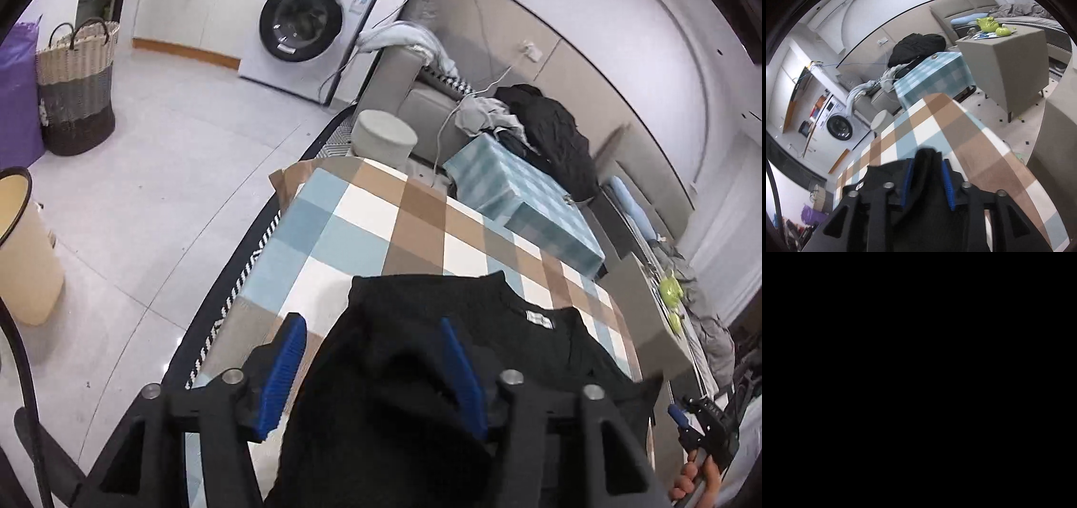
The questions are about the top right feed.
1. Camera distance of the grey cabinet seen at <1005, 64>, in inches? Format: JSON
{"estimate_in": 14.2}
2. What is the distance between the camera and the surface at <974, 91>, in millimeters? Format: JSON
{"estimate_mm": 979}
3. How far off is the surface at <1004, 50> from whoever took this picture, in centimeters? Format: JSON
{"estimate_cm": 31.8}
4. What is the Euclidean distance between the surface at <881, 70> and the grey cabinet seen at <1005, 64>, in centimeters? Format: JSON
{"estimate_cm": 215.4}
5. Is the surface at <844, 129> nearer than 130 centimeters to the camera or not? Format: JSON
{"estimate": false}
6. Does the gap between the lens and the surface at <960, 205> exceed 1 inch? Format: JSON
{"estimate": true}
